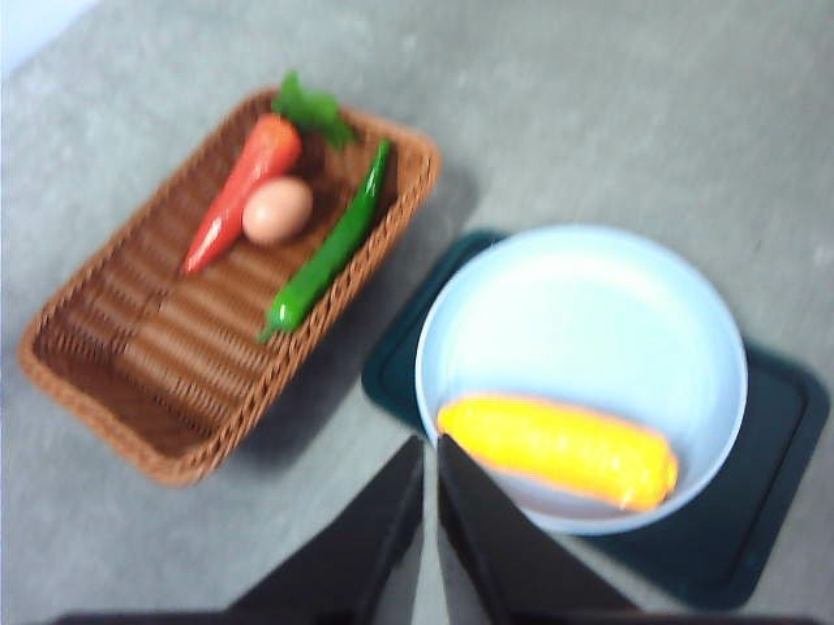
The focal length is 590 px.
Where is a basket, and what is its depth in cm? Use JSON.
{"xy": [146, 348], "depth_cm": 45.6}
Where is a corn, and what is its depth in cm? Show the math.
Position in the image: (587, 452)
Endpoints: (442, 408), (676, 480)
Span in the image = √((676 - 442)² + (480 - 408)²) = 245 px
Real span ≈ 13.7 cm
Distance from the camera = focal length · real span / span in the image = 590 · 13.7 / 245 = 33.0 cm
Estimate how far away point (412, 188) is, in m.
0.425
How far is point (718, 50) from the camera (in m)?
0.529
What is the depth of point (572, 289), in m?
0.421
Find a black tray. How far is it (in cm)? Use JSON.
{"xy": [705, 554], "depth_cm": 33.2}
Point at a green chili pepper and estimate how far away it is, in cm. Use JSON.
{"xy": [302, 292], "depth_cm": 41.2}
